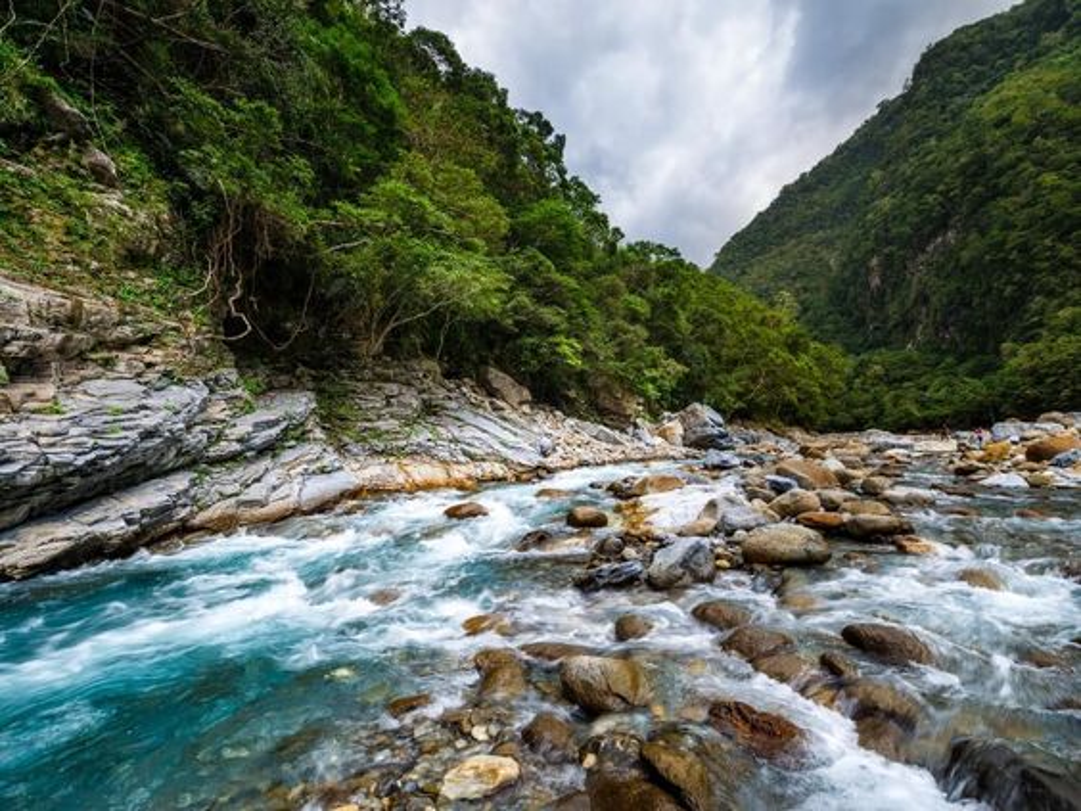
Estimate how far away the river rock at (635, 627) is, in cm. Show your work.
Opposite edges: (614, 627), (653, 627)
True size ≈ 36.5 cm
Size in pixels = 653 − 614 = 39 px
Focal length ≈ 530 px
Depth = focal length × true size / size in pixels = 530 × 36.5 / 39 = 496.0 cm
